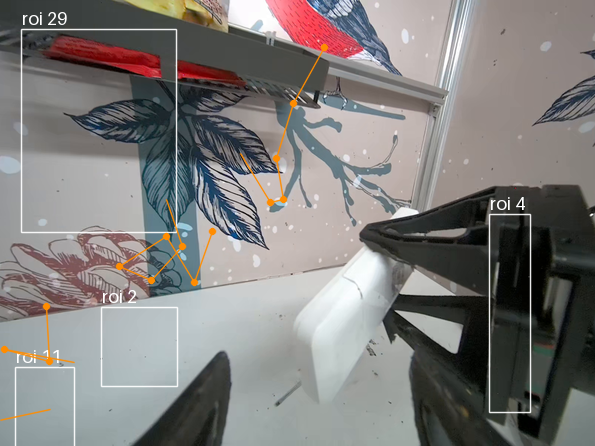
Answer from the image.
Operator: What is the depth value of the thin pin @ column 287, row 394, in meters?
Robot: About 0.312 metres.
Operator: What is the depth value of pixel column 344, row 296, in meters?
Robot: About 0.122 metres.
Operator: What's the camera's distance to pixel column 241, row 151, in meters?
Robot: About 0.500 metres.
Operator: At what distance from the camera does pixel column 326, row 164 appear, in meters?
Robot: About 0.572 metres.
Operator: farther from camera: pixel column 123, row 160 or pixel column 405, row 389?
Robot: Pixel column 123, row 160.
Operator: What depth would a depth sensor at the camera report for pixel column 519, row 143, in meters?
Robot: About 0.465 metres.
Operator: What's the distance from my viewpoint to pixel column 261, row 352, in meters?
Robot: About 0.367 metres.
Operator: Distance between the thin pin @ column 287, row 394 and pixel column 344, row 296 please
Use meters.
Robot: About 0.252 metres.
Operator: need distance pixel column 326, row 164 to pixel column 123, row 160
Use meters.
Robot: About 0.375 metres.
